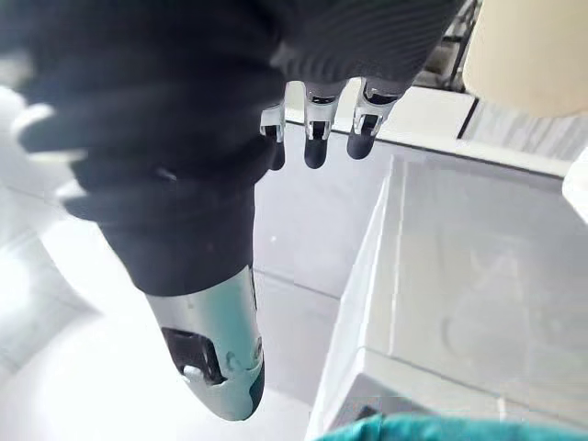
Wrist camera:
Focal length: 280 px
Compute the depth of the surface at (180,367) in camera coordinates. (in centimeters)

It's 7 cm away.

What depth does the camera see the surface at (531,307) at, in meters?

Close to 0.38 m.

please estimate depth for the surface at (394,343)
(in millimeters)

About 339 mm from the camera.

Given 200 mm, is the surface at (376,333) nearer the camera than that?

Nope

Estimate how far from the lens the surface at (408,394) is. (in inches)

That's 12 in.

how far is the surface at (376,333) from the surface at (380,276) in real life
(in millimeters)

Looks like 105 mm.

